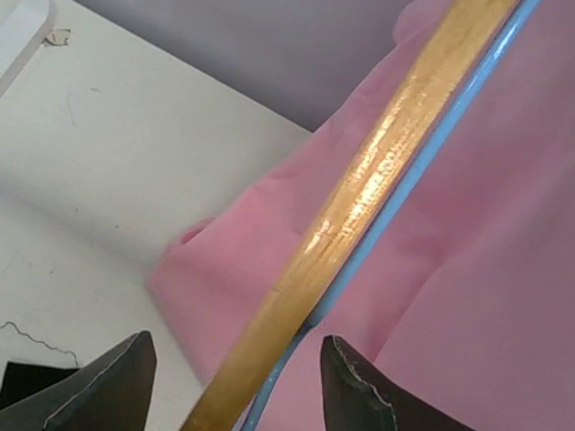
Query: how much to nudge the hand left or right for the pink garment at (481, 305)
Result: 11.9 centimeters right
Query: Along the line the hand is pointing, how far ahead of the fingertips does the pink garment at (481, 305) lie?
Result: around 8.4 centimeters
